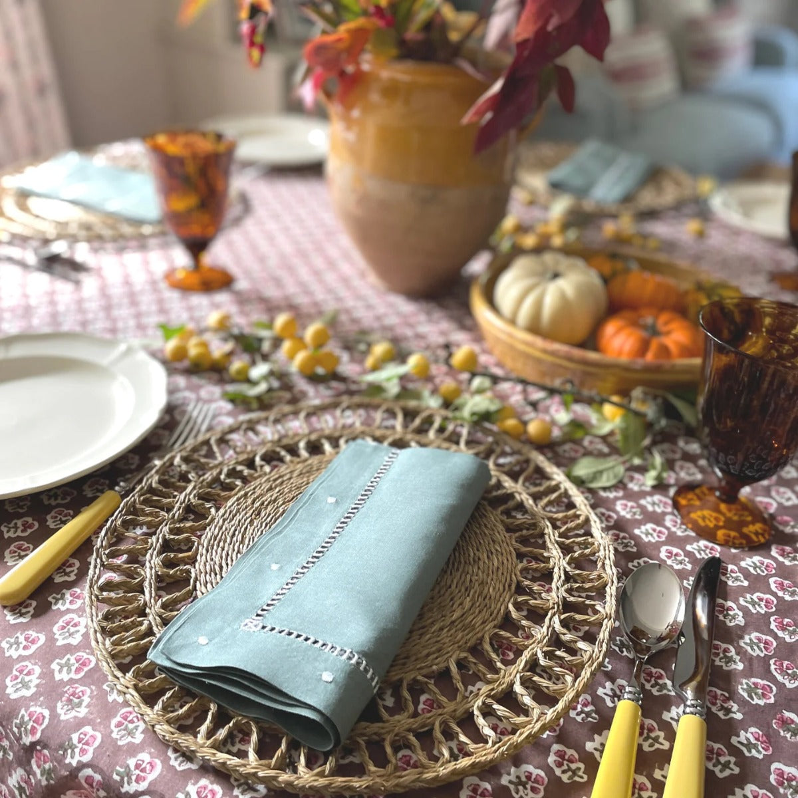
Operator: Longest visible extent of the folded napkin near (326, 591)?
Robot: 0.220 m
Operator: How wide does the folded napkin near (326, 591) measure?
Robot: 0.114 m
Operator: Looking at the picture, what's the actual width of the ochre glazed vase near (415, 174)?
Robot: 0.170 m
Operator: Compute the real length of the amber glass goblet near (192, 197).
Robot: 0.151 m
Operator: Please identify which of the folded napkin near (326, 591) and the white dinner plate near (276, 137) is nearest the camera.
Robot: the folded napkin
